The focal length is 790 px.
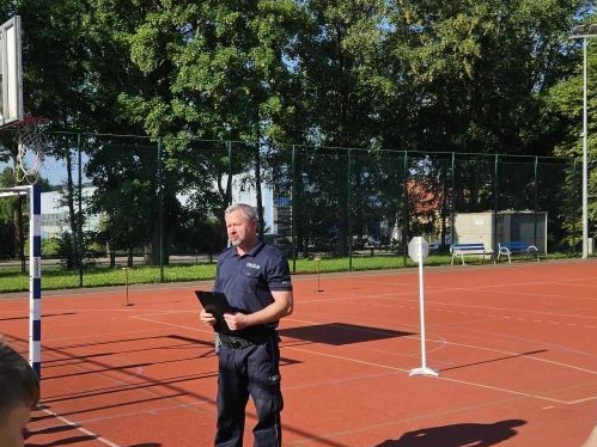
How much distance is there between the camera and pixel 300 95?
3911 centimetres

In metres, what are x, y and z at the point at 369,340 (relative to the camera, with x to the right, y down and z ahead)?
(1.04, 1.75, 11.96)

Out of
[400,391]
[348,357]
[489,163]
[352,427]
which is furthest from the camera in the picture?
[489,163]

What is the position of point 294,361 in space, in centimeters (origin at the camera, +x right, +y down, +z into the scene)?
(-5, 177, 1010)

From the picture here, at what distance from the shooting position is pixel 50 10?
27825mm

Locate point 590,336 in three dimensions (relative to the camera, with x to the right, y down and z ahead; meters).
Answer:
(4.43, 1.74, 12.49)

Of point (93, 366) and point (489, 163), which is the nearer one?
point (93, 366)

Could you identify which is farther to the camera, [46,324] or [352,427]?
[46,324]

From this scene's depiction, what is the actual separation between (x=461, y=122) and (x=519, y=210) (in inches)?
337

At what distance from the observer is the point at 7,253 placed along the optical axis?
2162 cm

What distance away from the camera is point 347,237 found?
29166 mm

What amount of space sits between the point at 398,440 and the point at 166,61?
26534mm

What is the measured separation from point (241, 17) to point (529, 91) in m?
20.1

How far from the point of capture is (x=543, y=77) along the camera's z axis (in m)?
46.0

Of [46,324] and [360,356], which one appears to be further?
[46,324]

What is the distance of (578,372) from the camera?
9.57 meters

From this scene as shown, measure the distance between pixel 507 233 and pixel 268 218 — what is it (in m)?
11.0

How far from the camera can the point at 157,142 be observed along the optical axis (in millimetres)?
24348

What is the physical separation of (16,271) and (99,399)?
15348mm

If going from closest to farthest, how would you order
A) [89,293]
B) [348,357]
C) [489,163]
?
[348,357] → [89,293] → [489,163]

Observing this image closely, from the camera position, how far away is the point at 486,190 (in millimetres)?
33996

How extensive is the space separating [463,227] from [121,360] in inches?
970

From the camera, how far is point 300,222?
28696mm
